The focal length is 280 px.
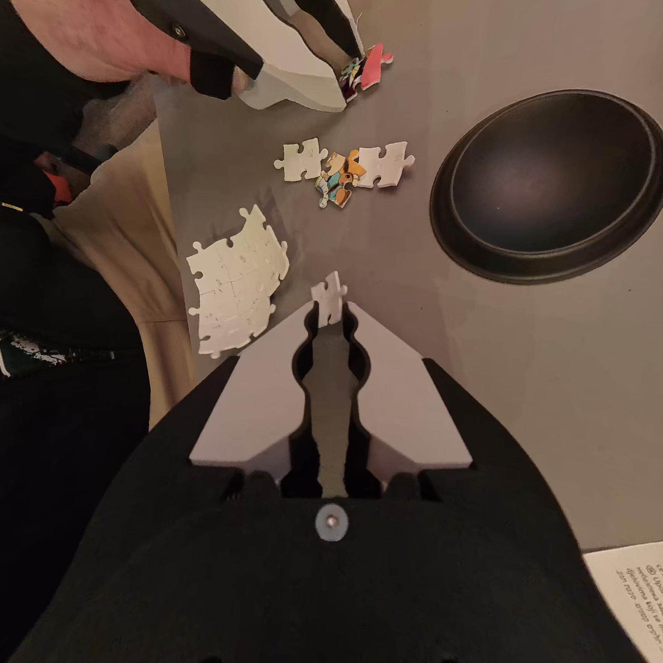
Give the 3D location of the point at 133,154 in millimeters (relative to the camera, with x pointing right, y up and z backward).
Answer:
(-220, 196, -308)

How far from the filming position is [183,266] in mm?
229

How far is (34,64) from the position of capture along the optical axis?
16.6 cm

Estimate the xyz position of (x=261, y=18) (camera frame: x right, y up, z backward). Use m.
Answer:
(-0.034, 0.150, -0.133)

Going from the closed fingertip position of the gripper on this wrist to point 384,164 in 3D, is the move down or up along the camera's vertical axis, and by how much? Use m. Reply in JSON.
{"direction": "up", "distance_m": 0.083}

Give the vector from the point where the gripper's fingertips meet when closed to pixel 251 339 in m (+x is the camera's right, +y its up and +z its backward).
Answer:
(-0.054, -0.020, -0.034)

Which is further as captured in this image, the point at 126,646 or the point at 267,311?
the point at 267,311

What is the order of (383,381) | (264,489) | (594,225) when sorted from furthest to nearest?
1. (594,225)
2. (383,381)
3. (264,489)

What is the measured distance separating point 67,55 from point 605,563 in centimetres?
36.4

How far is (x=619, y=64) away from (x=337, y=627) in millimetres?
221

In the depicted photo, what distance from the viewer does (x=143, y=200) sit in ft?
1.002

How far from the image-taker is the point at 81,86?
0.602 ft

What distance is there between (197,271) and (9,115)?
0.162 m

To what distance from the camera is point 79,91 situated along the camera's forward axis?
187 mm

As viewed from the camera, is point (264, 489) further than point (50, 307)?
No

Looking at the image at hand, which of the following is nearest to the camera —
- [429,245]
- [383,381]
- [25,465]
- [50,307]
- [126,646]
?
[126,646]

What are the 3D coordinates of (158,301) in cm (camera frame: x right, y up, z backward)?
(-17.7, 3.1, -28.6)

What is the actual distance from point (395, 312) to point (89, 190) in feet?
1.283

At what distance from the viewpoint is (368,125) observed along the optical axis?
0.172 m

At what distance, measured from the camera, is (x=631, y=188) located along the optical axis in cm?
10.8

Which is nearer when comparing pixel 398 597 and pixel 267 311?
pixel 398 597

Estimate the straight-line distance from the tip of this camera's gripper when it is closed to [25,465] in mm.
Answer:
219

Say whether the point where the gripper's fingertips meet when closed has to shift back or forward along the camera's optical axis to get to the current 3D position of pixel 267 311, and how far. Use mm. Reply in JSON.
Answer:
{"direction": "forward", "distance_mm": 26}

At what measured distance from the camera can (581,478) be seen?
11.6 cm

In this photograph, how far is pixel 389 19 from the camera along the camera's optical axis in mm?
172

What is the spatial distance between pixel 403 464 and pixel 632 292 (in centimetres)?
12.8

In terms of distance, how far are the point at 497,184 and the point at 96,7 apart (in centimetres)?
21.1
